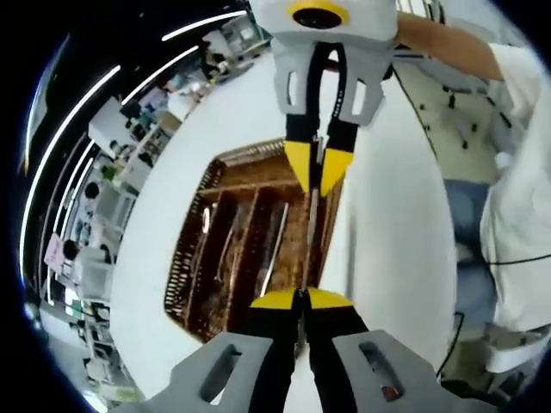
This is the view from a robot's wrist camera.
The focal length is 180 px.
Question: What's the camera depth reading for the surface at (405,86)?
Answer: 1334 mm, roughly.

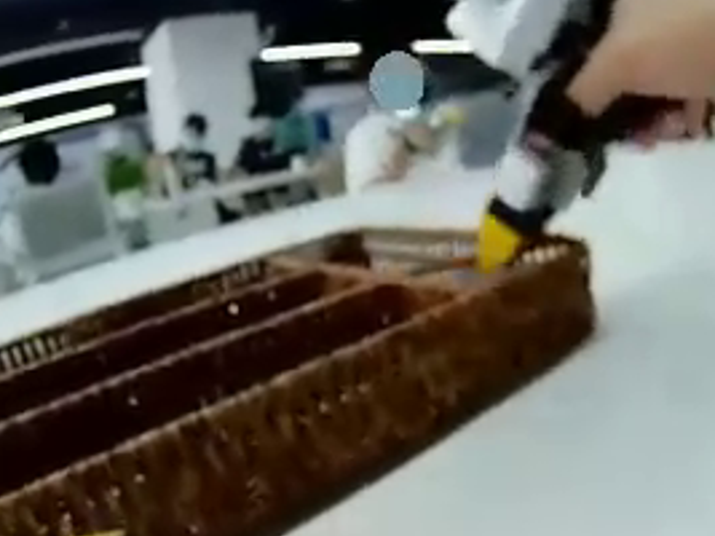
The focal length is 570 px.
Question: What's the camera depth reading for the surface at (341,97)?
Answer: 4419 mm, roughly.

